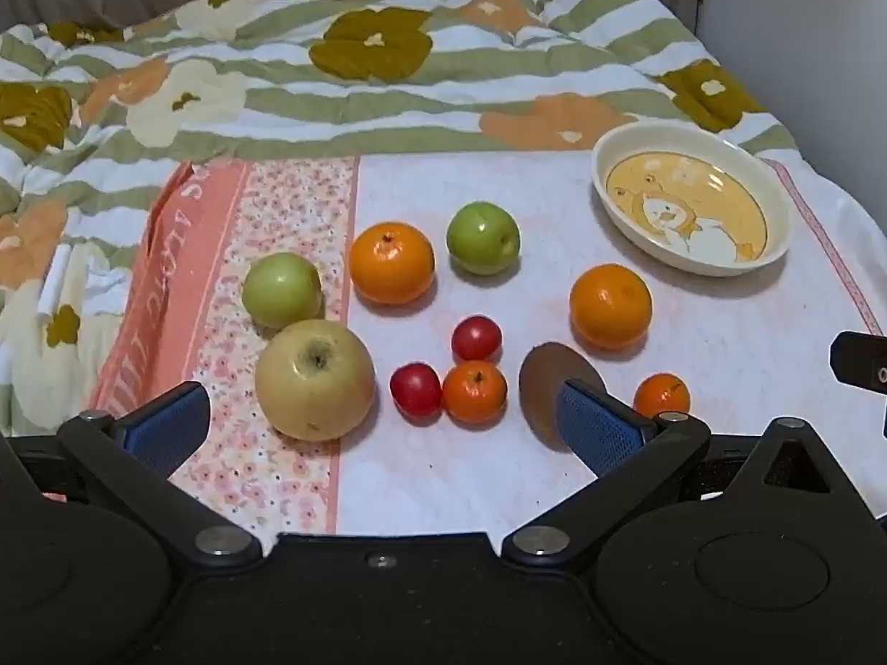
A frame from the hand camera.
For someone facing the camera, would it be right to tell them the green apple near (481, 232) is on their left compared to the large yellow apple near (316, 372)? yes
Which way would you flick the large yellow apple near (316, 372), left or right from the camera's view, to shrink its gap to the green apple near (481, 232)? right
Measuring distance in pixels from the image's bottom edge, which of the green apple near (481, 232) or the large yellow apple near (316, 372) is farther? the green apple
